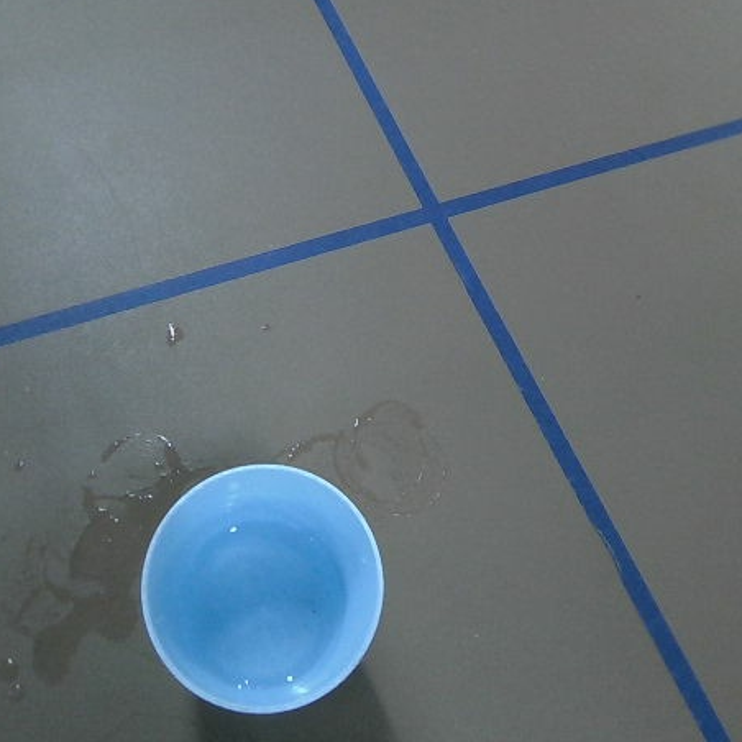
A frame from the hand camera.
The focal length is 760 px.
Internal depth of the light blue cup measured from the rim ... 7.7 cm
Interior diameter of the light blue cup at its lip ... 7.3 cm
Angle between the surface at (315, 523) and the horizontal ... 82°
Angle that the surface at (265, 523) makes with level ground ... 81°
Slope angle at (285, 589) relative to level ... 7°
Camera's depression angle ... 65°
